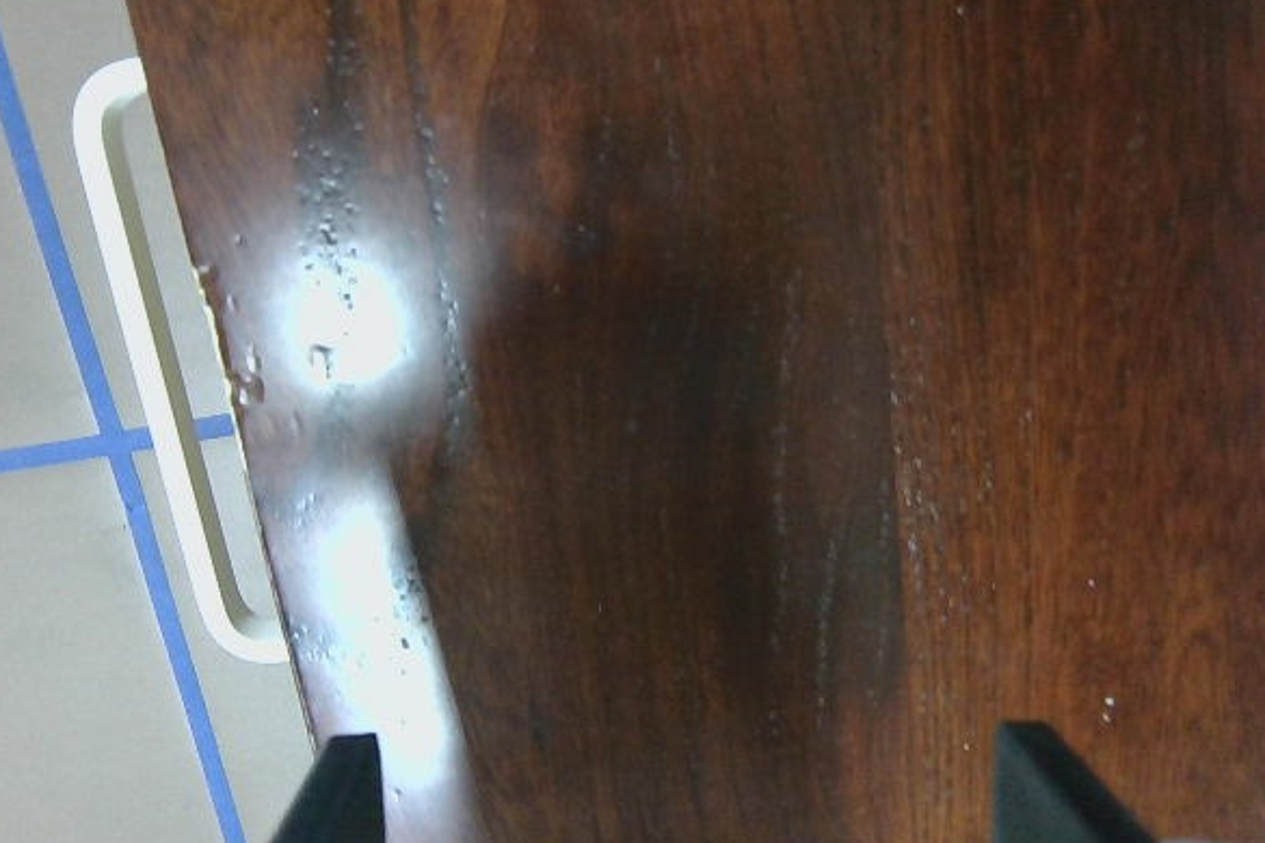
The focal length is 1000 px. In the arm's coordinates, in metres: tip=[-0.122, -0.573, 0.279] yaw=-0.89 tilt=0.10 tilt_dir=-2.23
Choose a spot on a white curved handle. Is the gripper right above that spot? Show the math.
White curved handle: pixel (243, 634)
Where the gripper would land: (650, 572)
Error right in the image ≈ -0.114 m
Error up in the image ≈ -0.035 m
Image right, in the arm's axes = (cos(yaw), sin(yaw)) = (cos(-0.89), sin(-0.89)) = (0.629, -0.777)
Image up, in the arm's axes = (-sin(yaw), cos(yaw)) = (0.777, 0.629)
Move = error right × image right + error up × image up = -0.114 × (0.629, -0.777) + (-0.035) × (0.777, 0.629) = (-0.099, 0.067) m
New position = tip + move = (-0.122, -0.573) + (-0.099, 0.067) = (-0.221, -0.506) m
Distance to move = √((-0.099)² + 0.067²) = 0.120 m
Lined up (within 0.02 m)? 0.120 ≥ 0.02, so no
